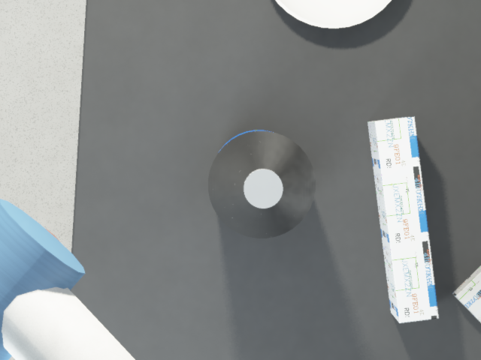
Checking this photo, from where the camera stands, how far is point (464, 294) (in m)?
1.481

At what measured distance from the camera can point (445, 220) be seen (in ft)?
4.937

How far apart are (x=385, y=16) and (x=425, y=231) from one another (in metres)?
0.220

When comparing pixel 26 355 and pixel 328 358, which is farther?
pixel 328 358

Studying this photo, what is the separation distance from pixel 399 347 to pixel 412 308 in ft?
0.314

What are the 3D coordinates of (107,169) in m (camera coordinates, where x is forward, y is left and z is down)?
(1.503, 0.129, -0.011)

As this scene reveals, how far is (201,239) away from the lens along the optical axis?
1.505m

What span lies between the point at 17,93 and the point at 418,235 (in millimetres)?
1151

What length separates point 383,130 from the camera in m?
1.419

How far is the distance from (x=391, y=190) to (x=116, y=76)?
0.291 m

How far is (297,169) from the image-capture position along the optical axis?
1.246 meters

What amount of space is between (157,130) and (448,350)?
35.3 centimetres

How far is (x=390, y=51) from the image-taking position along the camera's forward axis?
1.499m

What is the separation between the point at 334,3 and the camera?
1489 mm

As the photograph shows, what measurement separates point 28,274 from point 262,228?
0.279 m

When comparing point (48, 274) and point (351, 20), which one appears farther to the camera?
point (351, 20)

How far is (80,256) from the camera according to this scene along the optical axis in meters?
1.506

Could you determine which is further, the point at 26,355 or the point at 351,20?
the point at 351,20

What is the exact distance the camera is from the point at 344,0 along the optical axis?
149.0 cm

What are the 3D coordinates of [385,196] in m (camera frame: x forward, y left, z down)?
(1.421, -0.133, 0.015)

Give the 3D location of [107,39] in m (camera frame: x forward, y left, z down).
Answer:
(1.498, 0.128, -0.135)
